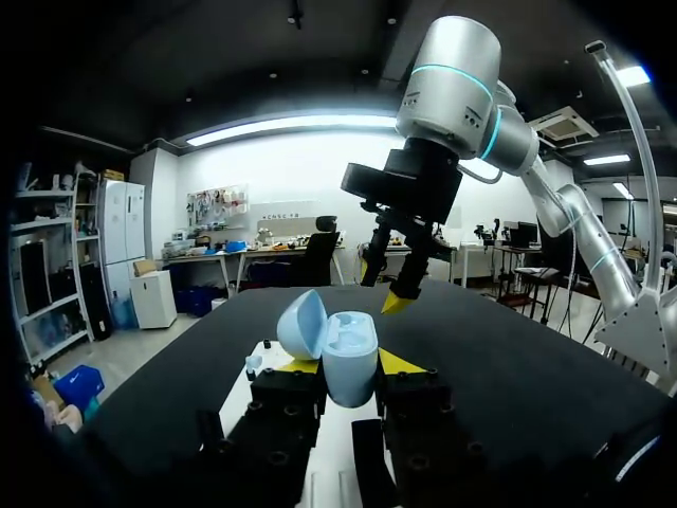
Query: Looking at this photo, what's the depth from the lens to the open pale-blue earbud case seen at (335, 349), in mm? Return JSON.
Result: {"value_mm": 92}
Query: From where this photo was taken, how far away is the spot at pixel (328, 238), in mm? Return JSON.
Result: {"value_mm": 2067}
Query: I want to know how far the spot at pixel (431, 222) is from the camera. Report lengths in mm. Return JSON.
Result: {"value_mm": 209}
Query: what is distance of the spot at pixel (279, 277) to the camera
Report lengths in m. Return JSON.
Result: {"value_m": 2.318}
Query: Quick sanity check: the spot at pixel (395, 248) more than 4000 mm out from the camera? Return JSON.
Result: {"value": false}
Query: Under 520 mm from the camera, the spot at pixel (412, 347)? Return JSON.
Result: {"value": true}
